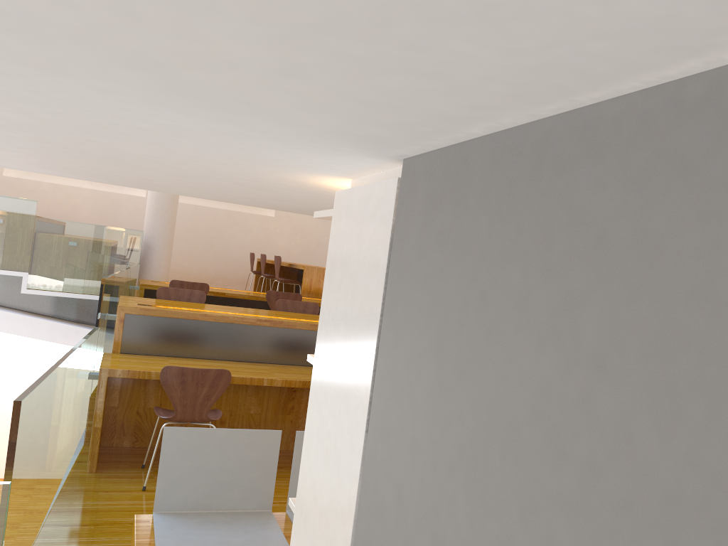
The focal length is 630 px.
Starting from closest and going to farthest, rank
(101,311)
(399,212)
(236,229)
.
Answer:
(399,212)
(101,311)
(236,229)

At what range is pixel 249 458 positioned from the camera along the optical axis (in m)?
2.50

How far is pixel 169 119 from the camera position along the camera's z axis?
95 centimetres

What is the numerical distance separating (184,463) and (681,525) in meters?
2.23

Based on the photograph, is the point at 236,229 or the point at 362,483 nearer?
the point at 362,483

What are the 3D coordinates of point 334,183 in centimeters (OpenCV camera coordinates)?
(-7, -21, 146)

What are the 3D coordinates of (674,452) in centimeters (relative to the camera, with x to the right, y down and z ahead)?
(23, 14, 47)

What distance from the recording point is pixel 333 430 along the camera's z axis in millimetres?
1202

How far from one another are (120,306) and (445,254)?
12.0ft

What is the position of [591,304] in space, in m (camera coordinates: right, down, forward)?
(0.21, 0.03, 0.58)

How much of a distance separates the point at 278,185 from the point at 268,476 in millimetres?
1373

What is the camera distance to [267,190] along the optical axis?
5.92 feet

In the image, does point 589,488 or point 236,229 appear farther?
point 236,229

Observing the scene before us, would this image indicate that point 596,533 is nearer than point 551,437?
Yes

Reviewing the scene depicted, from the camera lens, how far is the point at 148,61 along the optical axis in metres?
0.66

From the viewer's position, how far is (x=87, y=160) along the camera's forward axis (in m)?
1.64

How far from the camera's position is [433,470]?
0.82 meters

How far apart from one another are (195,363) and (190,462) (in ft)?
5.71

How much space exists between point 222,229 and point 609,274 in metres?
10.8

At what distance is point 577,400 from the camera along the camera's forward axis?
1.90 ft

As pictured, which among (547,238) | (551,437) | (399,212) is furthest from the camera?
(399,212)

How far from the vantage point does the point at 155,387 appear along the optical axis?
13.7ft

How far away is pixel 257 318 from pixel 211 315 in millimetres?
314
